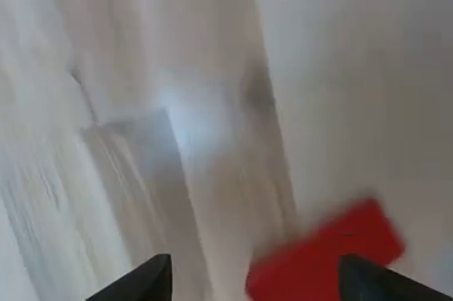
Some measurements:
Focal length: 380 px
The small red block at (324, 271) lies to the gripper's right.
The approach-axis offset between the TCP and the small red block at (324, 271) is 0.040 m.
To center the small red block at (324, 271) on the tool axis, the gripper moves 0.032 m right and 0.022 m down.
